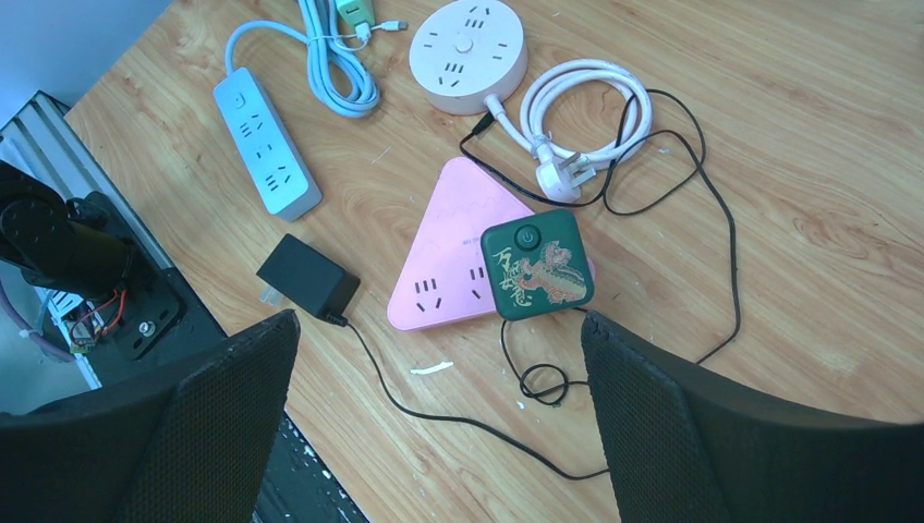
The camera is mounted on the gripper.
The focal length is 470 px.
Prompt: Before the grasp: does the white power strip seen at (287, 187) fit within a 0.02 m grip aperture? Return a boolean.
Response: false

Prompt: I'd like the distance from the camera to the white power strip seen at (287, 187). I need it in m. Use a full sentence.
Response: From the viewpoint of this photo, the white power strip seen at (287, 187) is 0.409 m away.

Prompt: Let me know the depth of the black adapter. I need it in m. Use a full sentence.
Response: The black adapter appears at a camera distance of 0.377 m.

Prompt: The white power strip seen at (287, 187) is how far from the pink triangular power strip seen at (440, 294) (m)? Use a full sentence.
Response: Between the pink triangular power strip seen at (440, 294) and the white power strip seen at (287, 187), the distance is 0.177 m.

